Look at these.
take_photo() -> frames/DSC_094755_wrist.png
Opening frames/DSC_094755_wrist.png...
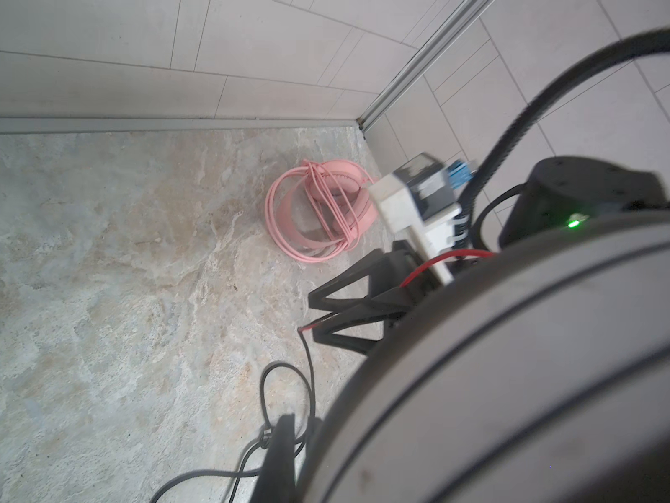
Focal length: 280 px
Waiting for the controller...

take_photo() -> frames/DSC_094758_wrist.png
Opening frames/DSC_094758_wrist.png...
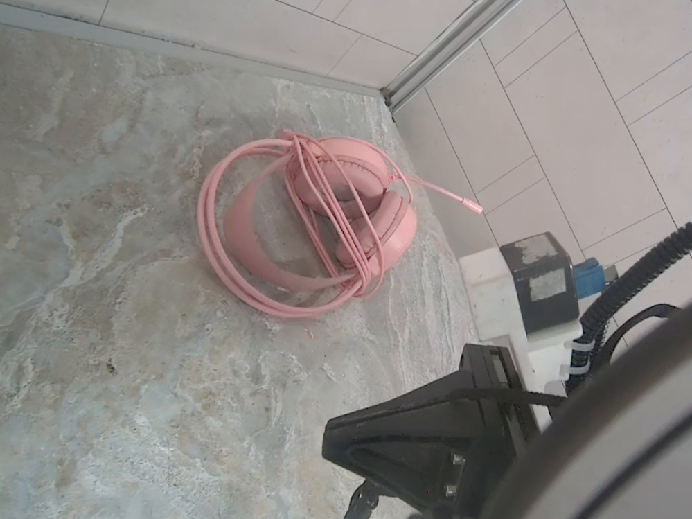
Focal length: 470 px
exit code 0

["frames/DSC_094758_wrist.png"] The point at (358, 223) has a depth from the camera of 520 mm.
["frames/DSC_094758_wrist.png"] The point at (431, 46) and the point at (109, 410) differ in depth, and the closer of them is the point at (109, 410).
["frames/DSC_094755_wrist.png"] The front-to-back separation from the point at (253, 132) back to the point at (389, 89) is 227 mm.
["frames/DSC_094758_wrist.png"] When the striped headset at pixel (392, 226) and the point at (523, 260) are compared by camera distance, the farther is the striped headset at pixel (392, 226).
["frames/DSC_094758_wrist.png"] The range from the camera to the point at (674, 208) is 578 mm.
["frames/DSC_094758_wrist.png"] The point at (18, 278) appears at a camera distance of 358 mm.
